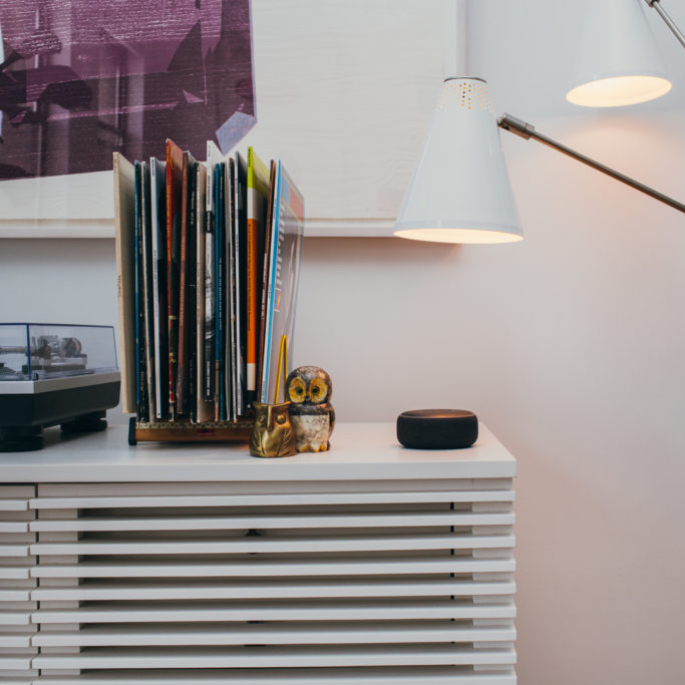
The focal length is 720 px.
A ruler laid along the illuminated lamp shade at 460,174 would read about 205 mm.
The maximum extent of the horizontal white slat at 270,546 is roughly 544 mm.
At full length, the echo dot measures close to 100 mm.
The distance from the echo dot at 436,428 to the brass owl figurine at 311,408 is 156 mm.
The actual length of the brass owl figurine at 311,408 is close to 105 mm.
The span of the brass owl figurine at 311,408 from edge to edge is 52 mm.
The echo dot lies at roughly 882 mm from the camera.
